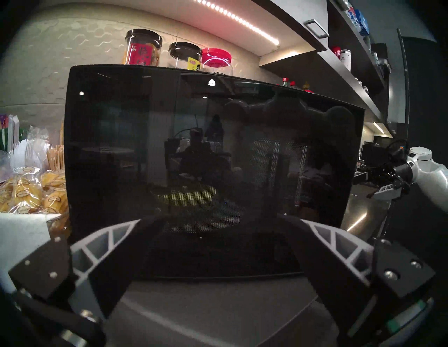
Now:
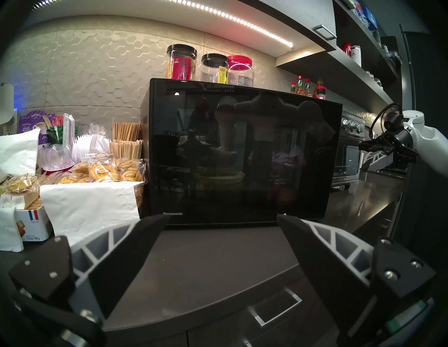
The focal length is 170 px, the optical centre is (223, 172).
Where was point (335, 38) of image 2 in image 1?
[327, 36]
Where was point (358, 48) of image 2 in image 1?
[348, 52]
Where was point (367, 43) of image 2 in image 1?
[357, 48]
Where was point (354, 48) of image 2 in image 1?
[344, 52]
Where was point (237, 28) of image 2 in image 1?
[216, 18]
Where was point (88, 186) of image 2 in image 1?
[2, 218]
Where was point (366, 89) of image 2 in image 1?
[353, 96]
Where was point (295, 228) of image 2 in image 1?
on the gripper
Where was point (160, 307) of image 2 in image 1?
out of view
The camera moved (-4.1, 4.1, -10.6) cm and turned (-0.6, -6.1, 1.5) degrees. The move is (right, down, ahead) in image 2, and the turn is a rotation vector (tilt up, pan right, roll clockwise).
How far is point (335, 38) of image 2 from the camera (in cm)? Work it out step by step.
Same point in image 1: (327, 36)
Lens distortion: too large to triangulate
Depth ≈ 56.9 cm
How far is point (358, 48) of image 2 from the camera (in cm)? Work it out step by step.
Same point in image 1: (348, 52)
Lens distortion: too large to triangulate
Depth ≈ 88.1 cm
